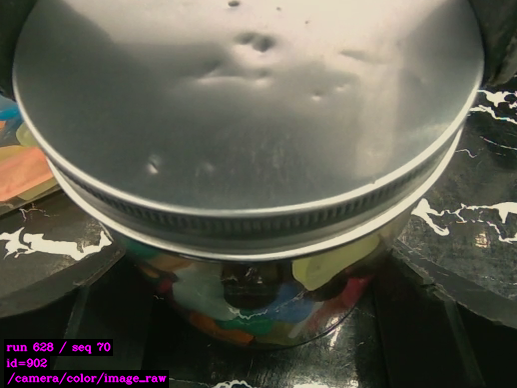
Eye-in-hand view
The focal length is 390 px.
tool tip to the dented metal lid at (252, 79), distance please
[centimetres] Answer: Approximately 9.5 cm.
